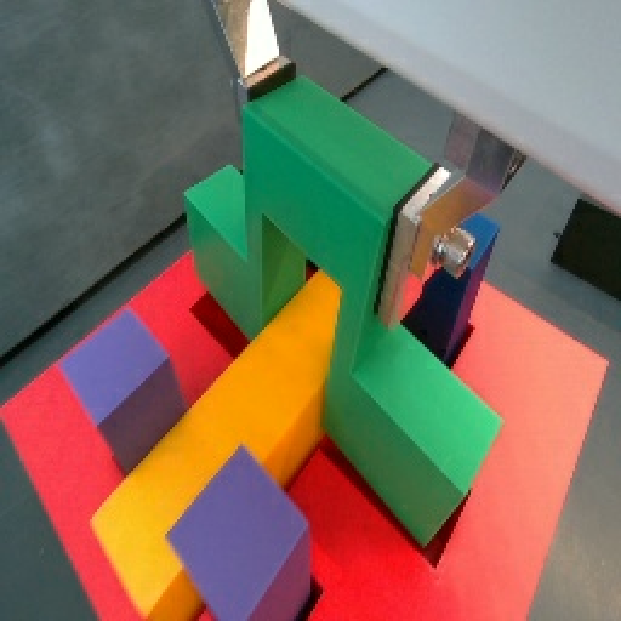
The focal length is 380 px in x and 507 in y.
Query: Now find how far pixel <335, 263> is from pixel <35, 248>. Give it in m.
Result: About 0.270m
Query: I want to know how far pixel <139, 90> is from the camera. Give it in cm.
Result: About 33.5cm
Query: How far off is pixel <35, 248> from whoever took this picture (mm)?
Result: About 289mm
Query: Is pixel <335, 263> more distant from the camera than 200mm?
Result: No
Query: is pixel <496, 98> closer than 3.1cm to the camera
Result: No
